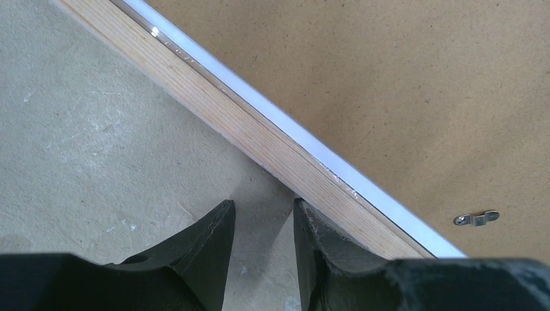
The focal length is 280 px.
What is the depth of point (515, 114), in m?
0.159
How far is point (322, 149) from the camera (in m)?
0.149
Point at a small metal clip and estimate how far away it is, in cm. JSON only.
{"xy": [490, 216], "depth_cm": 17.1}
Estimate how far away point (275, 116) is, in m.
0.141
